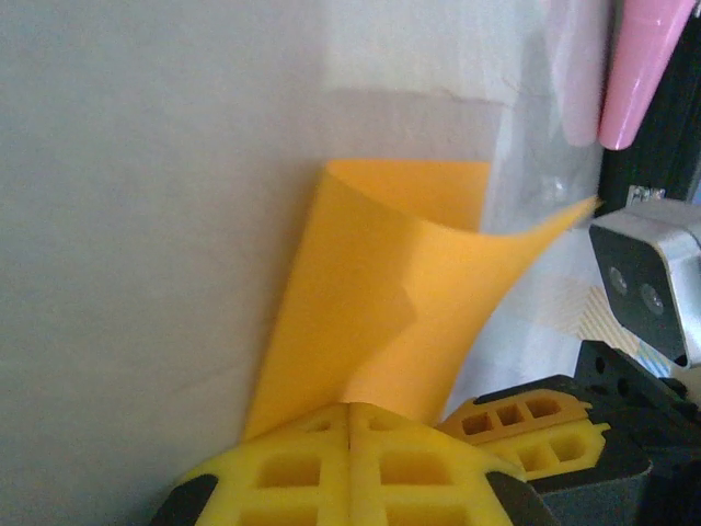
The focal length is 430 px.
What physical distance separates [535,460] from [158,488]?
0.373 feet

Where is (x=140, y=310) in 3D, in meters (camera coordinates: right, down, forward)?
(-0.024, 0.006, 0.051)

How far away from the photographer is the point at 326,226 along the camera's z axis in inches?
2.94

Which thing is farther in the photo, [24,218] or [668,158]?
[668,158]

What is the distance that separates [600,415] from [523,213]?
8.5 centimetres

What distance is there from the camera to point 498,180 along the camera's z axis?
0.147m

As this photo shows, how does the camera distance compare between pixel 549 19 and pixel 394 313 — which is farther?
pixel 549 19

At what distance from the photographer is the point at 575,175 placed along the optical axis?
267 millimetres

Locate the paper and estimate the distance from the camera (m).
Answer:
[374, 296], 0.098 m

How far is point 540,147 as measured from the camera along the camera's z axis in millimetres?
181

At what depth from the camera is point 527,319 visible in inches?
9.98

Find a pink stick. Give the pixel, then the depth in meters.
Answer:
(646,66), 0.237 meters

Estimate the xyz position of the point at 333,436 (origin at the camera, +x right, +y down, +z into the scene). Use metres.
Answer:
(-0.002, 0.030, 0.074)

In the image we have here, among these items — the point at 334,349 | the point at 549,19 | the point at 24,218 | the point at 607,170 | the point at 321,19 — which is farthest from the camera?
the point at 607,170

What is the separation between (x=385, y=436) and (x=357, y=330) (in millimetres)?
28

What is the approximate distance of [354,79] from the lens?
0.072m

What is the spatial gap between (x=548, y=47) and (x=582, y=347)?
11.9 centimetres

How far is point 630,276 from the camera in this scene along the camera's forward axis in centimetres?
13.0

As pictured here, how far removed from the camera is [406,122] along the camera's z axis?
8.9cm
